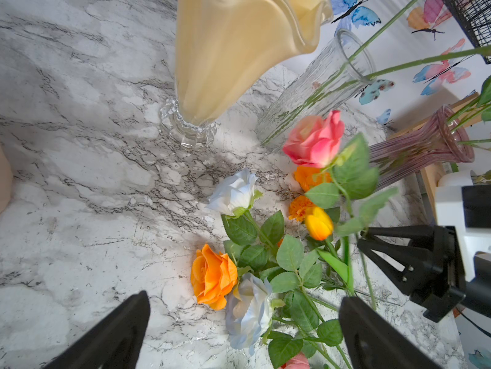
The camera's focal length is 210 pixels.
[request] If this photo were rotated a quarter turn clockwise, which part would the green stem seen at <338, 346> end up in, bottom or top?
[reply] bottom
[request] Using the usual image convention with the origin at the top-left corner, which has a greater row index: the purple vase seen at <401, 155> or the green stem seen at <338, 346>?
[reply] the green stem
